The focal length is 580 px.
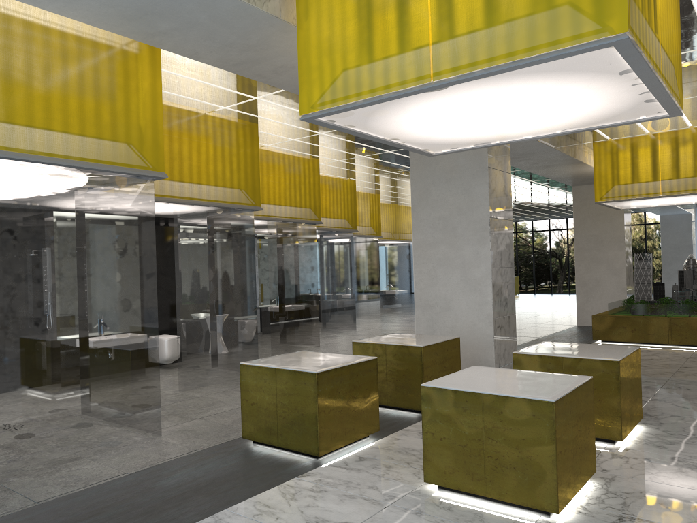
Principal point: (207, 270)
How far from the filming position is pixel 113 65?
26.5 feet

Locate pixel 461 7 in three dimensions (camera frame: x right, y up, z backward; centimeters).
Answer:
(233, 240, -532)

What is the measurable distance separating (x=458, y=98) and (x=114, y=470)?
19.0 feet

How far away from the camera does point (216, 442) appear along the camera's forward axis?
8260 millimetres

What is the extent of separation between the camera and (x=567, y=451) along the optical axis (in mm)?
5630

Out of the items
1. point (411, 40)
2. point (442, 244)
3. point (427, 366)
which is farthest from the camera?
point (442, 244)

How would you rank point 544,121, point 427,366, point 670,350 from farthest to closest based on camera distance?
point 670,350, point 427,366, point 544,121

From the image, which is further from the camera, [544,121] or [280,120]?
[280,120]

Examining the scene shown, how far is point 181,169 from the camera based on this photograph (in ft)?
39.1

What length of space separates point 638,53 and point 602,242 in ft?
66.9

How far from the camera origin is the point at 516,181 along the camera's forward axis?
961 inches

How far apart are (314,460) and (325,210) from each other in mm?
14918

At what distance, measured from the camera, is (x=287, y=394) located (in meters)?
7.55

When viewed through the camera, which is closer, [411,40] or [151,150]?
[411,40]

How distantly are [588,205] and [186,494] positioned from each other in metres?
22.1

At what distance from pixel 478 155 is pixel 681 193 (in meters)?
8.24

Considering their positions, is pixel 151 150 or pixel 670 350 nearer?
pixel 151 150

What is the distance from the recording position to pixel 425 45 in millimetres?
5556

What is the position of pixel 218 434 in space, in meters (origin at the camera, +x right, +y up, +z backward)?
(0.16, -2.45, -8.71)

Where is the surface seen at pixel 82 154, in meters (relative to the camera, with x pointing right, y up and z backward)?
(-1.65, 1.54, -7.69)

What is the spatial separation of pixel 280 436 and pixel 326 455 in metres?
0.63

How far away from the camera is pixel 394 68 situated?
5784 mm

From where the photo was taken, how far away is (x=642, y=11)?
493cm
